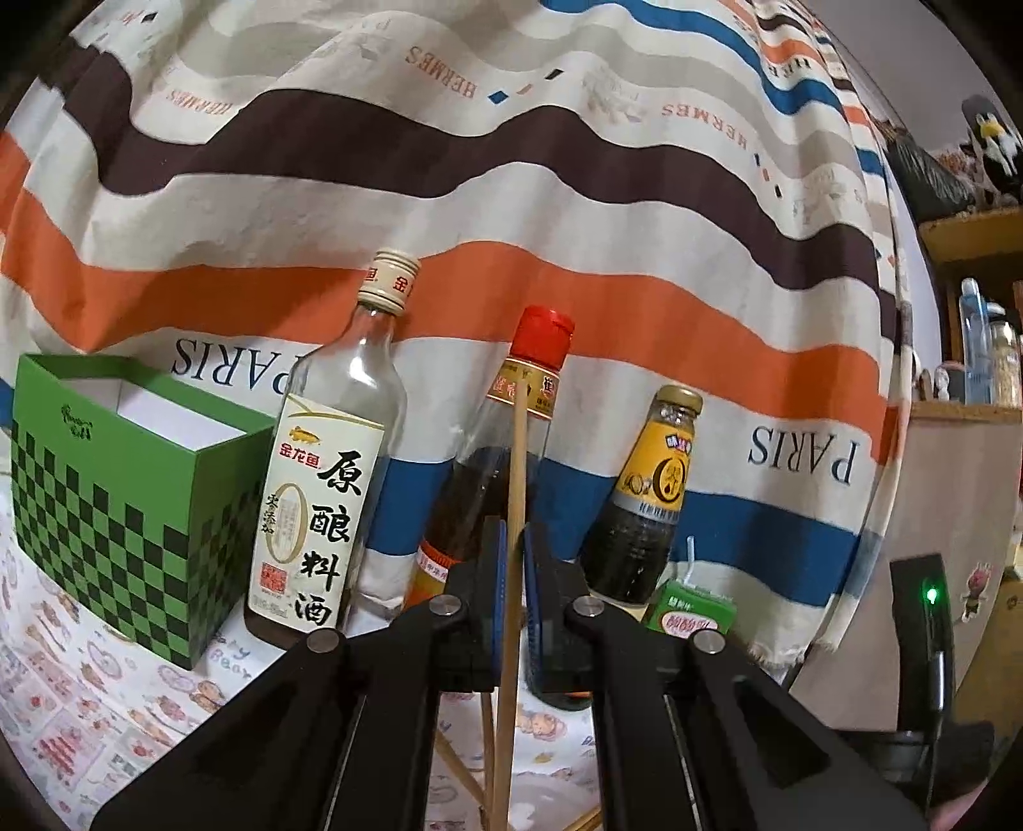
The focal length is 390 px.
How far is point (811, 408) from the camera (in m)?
0.26
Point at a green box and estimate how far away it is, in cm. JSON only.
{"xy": [204, 457], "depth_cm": 13.2}
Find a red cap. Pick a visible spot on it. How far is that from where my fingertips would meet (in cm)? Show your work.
Where the fingertips would meet: pixel (508, 528), depth ~ 13.1 cm
Red cap: pixel (541, 339), depth ~ 23.0 cm
Forward = object depth - fingertip depth = 23.0 - 13.1 = 9.9 cm
Right of the fingertips ~ 2.0 cm
Down from the fingertips ~ -8.7 cm
Distance = sqrt(forward**2 + right**2 + down**2) = sqrt(9.9**2 + 2.0**2 + (-8.7)**2) = 13.3 cm
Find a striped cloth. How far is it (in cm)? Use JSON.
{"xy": [669, 174], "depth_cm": 24.1}
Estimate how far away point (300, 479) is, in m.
0.19
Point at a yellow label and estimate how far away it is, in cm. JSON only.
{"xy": [651, 483], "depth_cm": 23.8}
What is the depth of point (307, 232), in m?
0.22
